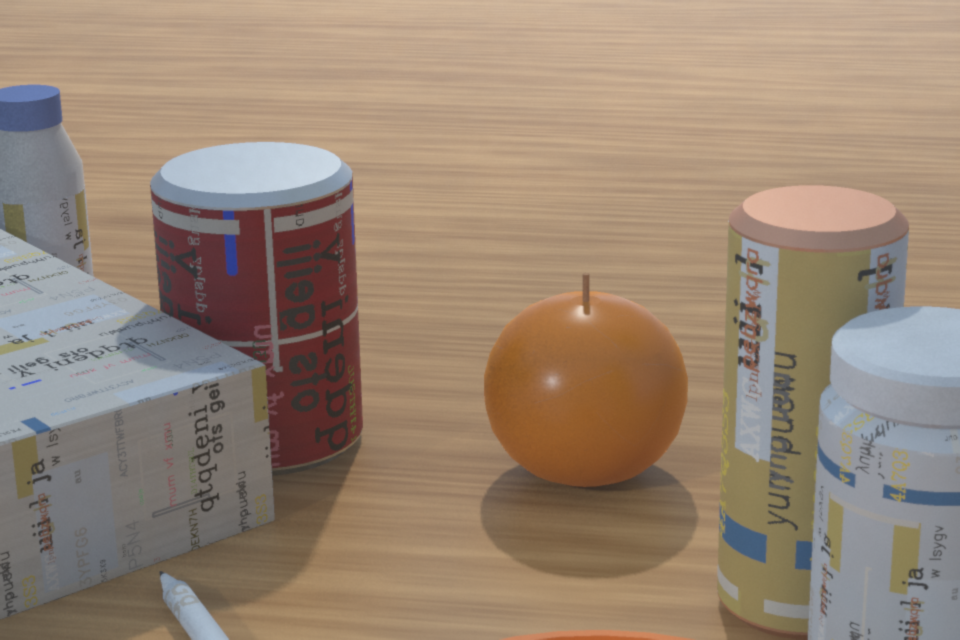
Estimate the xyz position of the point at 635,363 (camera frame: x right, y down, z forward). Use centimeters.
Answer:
(5.4, 1.5, 67.3)

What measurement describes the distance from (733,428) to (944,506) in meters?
0.089

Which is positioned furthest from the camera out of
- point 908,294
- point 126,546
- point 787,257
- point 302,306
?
point 908,294

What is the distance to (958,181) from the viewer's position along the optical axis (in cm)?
105.0

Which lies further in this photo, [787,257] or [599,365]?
[599,365]

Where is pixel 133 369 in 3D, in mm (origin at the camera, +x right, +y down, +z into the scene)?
(-118, 17, 659)

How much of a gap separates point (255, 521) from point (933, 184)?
510mm

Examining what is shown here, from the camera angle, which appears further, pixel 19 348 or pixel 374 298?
pixel 374 298

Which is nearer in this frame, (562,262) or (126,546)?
(126,546)

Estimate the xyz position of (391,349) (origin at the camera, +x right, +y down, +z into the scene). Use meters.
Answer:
(-0.038, 0.013, 0.835)

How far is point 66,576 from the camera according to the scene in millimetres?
634

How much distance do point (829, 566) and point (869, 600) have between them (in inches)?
0.62

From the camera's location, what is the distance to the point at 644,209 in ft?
3.323

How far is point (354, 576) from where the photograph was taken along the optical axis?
646 mm

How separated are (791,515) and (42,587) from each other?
24.2 centimetres

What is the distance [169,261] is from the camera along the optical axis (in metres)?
0.699

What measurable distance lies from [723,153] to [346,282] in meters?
0.446

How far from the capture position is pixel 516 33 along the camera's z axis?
55.35 inches

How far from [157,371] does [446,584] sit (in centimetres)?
12.2

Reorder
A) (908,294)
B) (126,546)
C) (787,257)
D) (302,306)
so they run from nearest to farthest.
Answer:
(787,257) → (126,546) → (302,306) → (908,294)

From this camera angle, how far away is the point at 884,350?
52.5 cm

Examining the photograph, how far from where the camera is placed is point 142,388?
0.643 meters

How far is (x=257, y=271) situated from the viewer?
0.686 meters
